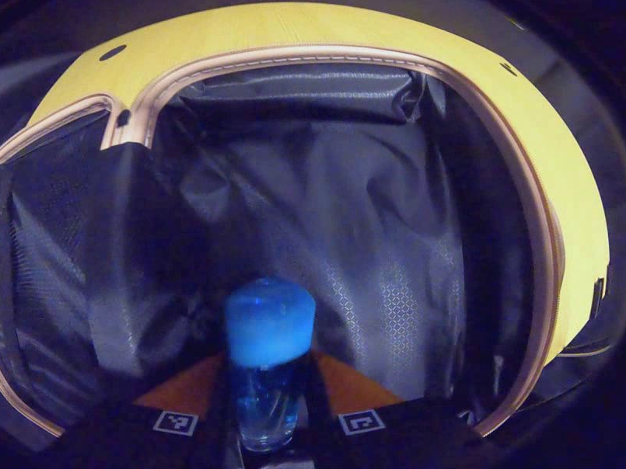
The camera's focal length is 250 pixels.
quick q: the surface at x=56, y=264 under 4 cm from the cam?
no

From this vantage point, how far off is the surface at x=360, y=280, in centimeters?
16.0

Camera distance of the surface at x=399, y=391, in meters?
0.148

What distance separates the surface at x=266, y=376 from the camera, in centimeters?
9.8

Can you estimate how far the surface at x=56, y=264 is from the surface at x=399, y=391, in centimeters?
26.8

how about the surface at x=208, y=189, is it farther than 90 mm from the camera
yes

